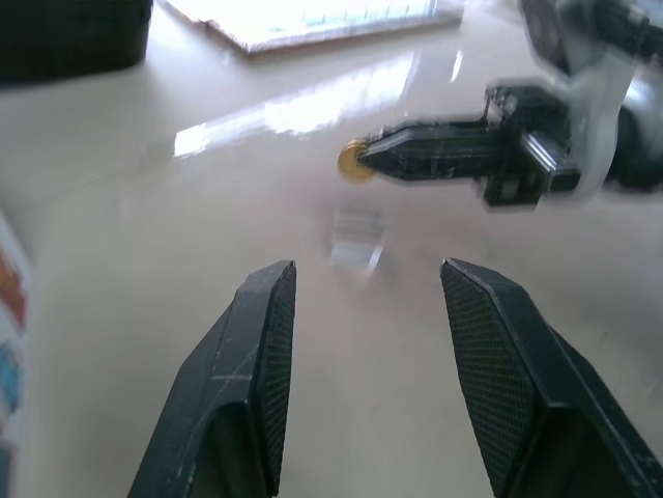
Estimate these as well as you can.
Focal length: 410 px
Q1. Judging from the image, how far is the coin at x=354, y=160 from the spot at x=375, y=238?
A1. 4.6 centimetres

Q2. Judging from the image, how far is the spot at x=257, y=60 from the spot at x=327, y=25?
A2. 11.0 centimetres

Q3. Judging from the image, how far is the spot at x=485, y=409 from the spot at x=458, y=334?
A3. 2.0 centimetres

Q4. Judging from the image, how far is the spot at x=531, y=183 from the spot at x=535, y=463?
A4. 17.1 centimetres

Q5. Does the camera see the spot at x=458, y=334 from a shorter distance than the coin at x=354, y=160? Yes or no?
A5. Yes.

